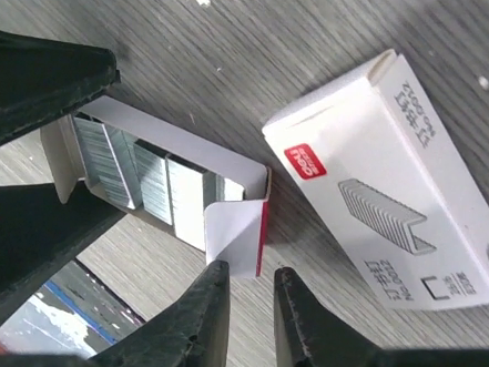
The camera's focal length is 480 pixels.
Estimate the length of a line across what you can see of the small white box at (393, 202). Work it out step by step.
Actual size ~ 3.2 cm
Edges: (335, 235), (464, 163)
Apparent size = sqrt((464 - 335)**2 + (235 - 163)**2) = 148 px
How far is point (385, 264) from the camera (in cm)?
11.1
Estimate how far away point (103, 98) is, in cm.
15.3
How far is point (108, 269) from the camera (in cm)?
25.2
